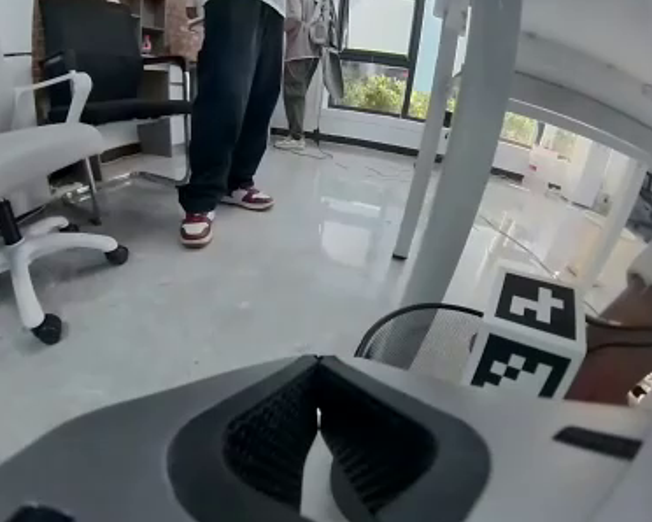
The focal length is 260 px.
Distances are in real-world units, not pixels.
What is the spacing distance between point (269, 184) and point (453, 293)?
1.067m

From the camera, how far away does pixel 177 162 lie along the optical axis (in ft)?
5.340

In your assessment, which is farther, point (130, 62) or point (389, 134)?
point (389, 134)

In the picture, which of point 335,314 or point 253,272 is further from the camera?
point 253,272

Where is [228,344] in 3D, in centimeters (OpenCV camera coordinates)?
(-20.2, 17.8, 53.2)

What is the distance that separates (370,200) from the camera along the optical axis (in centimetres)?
137.7

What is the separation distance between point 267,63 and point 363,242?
760mm

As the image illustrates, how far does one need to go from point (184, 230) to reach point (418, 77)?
3.101 meters

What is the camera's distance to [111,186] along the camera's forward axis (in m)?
1.153

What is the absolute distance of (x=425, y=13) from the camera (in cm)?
216.3

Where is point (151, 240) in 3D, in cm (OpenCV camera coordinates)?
(-58.9, -5.9, 79.7)

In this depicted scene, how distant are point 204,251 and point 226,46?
65.0cm

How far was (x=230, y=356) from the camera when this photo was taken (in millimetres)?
508

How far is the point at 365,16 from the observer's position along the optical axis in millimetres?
2327

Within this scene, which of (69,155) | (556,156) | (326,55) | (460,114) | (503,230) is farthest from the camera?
(556,156)

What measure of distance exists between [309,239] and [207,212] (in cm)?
37.0

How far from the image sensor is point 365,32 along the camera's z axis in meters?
2.432

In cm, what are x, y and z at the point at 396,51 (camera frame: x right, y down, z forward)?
(84.9, -238.1, 247.4)

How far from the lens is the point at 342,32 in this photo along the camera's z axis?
2472 millimetres

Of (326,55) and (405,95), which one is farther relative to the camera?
(405,95)

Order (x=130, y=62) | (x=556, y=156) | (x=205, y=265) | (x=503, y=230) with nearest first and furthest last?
(x=205, y=265), (x=130, y=62), (x=503, y=230), (x=556, y=156)

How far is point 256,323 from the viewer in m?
0.592

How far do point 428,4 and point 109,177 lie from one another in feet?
11.599
